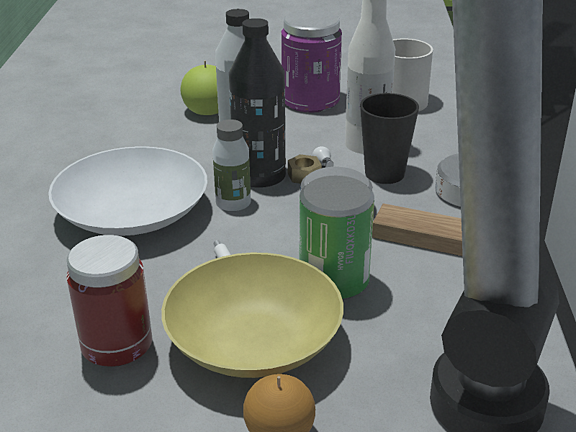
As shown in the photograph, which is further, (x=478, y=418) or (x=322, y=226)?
(x=322, y=226)

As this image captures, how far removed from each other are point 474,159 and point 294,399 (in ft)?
0.788

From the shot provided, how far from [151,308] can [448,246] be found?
0.329m

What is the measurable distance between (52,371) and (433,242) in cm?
42.2

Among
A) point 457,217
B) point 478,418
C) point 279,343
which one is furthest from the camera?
point 457,217

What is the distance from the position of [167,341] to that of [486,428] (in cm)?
30.9

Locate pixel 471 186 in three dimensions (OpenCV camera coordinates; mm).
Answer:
(132, -21, 583)

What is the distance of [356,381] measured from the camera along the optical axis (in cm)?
74.2

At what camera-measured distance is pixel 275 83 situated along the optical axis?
956mm

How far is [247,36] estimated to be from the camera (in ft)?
3.076

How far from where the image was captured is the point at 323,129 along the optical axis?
115.5cm

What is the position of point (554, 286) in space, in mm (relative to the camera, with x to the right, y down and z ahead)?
(217, 57, 664)

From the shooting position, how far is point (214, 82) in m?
1.150

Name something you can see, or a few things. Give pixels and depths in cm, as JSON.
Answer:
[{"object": "cup", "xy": [387, 135], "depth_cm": 98.3}, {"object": "bottle", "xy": [231, 167], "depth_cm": 94.6}]

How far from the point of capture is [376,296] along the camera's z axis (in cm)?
84.4

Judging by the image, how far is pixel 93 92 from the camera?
1262mm

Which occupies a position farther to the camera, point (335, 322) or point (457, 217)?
point (457, 217)

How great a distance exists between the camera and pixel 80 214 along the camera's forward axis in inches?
37.72
